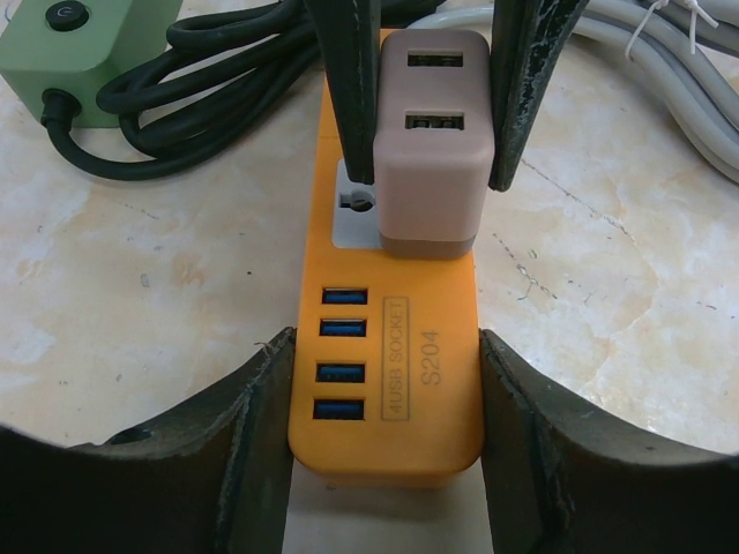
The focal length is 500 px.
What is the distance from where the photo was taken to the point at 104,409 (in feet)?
0.51

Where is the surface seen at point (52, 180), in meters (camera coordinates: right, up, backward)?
(-0.125, 0.038, -0.199)

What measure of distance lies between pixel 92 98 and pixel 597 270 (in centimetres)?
20.1

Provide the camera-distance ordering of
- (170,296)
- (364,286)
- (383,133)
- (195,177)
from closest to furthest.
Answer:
(383,133) → (364,286) → (170,296) → (195,177)

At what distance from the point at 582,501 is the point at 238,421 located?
0.05 m

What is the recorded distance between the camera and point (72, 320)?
6.73 inches

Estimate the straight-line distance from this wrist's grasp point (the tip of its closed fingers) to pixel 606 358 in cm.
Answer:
7.2

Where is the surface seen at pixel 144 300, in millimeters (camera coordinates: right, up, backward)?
(-77, -8, -173)

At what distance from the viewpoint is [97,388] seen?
160 millimetres

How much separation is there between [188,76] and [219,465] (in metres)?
0.15

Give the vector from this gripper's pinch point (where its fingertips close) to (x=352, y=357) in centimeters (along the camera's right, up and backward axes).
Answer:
(-1.0, -0.1, 2.0)

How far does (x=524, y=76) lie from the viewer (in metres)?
0.09

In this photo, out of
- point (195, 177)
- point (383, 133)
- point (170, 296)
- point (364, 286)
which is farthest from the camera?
point (195, 177)

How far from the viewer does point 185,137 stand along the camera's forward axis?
0.19 meters

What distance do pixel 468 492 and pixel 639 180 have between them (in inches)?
5.30

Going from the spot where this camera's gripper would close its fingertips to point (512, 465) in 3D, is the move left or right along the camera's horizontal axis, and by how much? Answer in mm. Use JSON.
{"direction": "right", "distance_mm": 24}

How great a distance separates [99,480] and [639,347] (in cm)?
16.0

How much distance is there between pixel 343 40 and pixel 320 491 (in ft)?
0.39

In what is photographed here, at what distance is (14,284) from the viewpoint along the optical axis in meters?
0.18

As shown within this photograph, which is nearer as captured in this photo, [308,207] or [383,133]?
[383,133]

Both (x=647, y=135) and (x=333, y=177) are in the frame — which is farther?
(x=647, y=135)

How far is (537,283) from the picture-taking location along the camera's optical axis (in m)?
0.17

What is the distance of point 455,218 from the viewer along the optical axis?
121 mm

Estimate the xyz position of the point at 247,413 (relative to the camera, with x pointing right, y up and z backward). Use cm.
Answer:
(-2.1, -2.4, -8.9)

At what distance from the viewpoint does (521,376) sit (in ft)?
0.34

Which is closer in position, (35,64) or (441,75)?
(441,75)

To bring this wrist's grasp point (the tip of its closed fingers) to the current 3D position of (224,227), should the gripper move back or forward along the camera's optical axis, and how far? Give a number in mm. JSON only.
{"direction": "forward", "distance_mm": 37}
